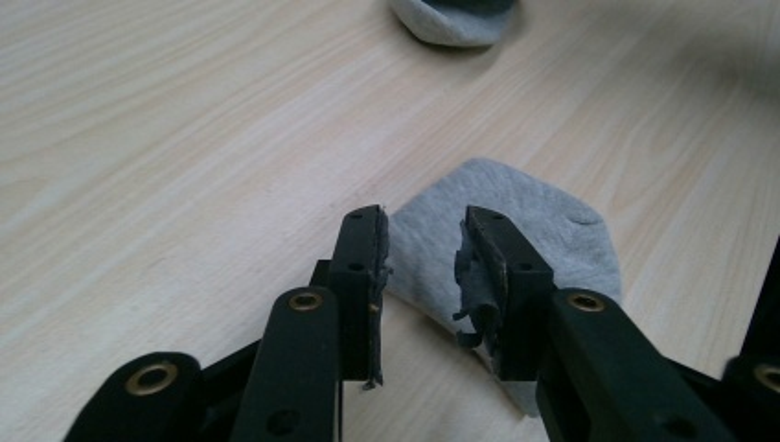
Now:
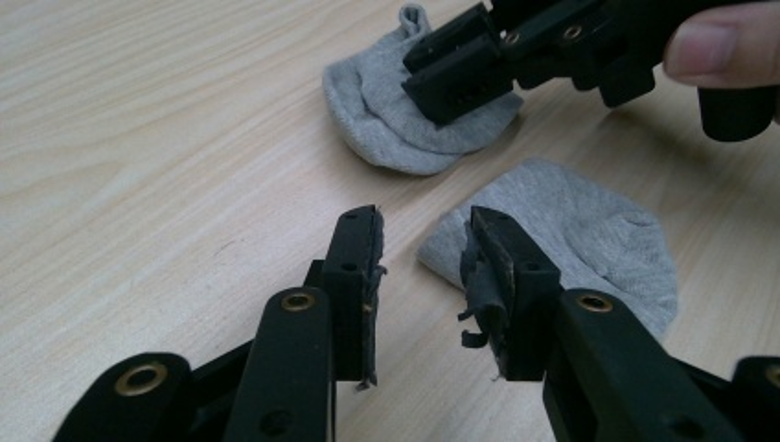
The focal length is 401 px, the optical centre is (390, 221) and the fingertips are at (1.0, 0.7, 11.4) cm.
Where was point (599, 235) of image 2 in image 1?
[542, 236]
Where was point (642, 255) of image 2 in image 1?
[585, 255]
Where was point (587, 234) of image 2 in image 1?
[530, 236]
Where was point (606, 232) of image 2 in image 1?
[549, 233]
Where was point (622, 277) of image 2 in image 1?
[564, 279]
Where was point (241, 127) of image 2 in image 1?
[176, 136]
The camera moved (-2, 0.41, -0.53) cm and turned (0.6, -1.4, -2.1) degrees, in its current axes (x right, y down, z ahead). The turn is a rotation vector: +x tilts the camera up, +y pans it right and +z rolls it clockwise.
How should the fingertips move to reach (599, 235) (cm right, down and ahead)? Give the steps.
Same point in image 1: (542, 236)
Lens distortion: small
With the camera's turn undone = (542, 236) rotated by (-0.6, 1.4, 2.1) degrees = (553, 246)
Parallax in x = 553 - 599 = -46 px
Pixels from centre = 553 - 390 = 163 px
Depth = (focal length * move right - pixels from centre * move ahead) / parallax = (401 * (-2) - 163 * (-0.53)) / (-46) = (-802 - (-86.39)) / (-46) = -715.61 / (-46) = 15.6 cm
Right of the camera = (x - centre x) * depth / focal length = (599 - 390) * 15.6 / 401 = 8.1 cm
Down from the camera = (y - centre y) * depth / focal length = (235 - 221) * 15.6 / 401 = 0.5 cm
Offset = (right, down, depth) - fingertips = (8.1, 0.5, 15.6) - (1.0, 0.7, 11.4) = (7.1, -0.2, 4.2) cm
If I closed now, would that point be between the fingertips? no
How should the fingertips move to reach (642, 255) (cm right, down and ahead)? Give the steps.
Same point in image 1: (585, 255)
Lens distortion: small
With the camera's turn undone = (585, 255) rotated by (-0.6, 1.4, 2.1) degrees = (596, 267)
Parallax in x = 596 - 642 = -46 px
Pixels from centre = 596 - 390 = 206 px
Depth = (focal length * move right - pixels from centre * move ahead) / parallax = (401 * (-2) - 206 * (-0.53)) / (-46) = (-802 - (-109.18)) / (-46) = -692.82 / (-46) = 15.1 cm
Right of the camera = (x - centre x) * depth / focal length = (642 - 390) * 15.1 / 401 = 9.5 cm
Down from the camera = (y - centre y) * depth / focal length = (255 - 221) * 15.1 / 401 = 1.3 cm
Offset = (right, down, depth) - fingertips = (9.5, 1.3, 15.1) - (1.0, 0.7, 11.4) = (8.5, 0.6, 3.7) cm
If I closed now, would that point be between the fingertips? no
